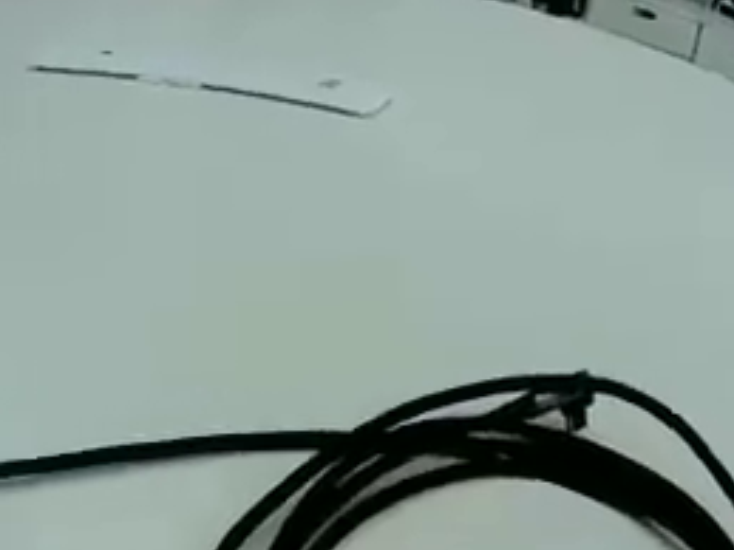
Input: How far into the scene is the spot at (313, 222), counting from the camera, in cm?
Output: 26.4 cm
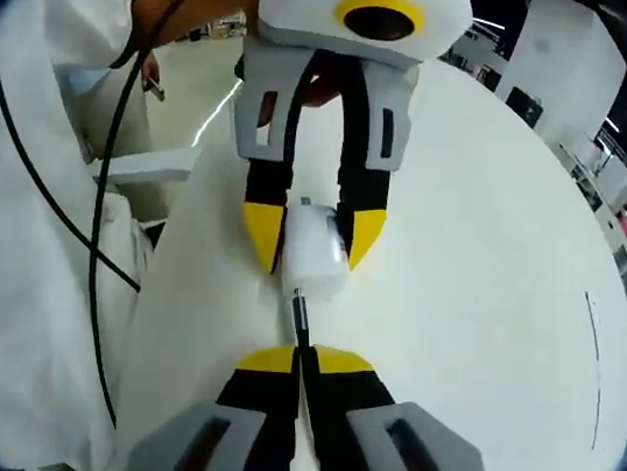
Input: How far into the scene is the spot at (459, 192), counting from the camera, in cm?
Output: 25.2 cm
